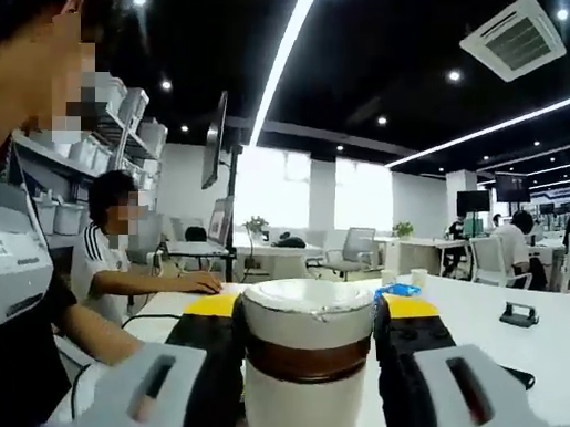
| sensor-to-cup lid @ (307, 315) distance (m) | 0.08 |
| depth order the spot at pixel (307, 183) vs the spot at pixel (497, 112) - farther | spot at pixel (307, 183) |
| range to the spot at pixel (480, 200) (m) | 2.76 |
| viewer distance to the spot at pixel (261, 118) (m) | 3.47 |
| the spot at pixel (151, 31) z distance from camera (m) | 1.74 |
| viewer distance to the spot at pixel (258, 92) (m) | 3.13 |
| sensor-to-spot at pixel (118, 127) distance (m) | 1.68 |
